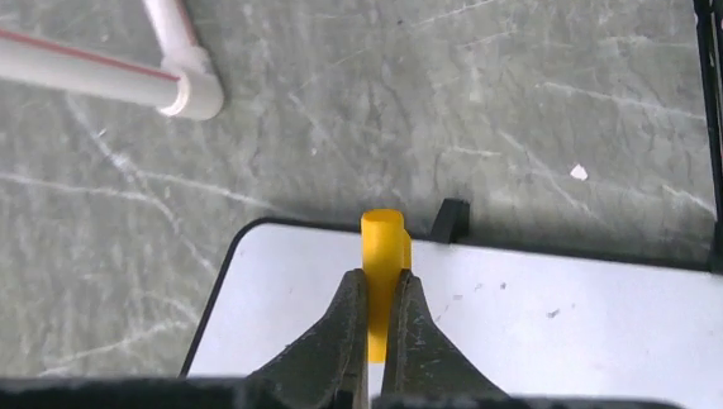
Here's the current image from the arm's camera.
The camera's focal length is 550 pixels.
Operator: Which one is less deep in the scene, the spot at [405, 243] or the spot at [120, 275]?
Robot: spot at [405, 243]
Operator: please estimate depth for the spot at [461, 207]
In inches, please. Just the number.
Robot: 13.1
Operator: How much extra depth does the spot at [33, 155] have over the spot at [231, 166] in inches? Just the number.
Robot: 3.5
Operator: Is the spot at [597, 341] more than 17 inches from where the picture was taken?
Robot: Nope
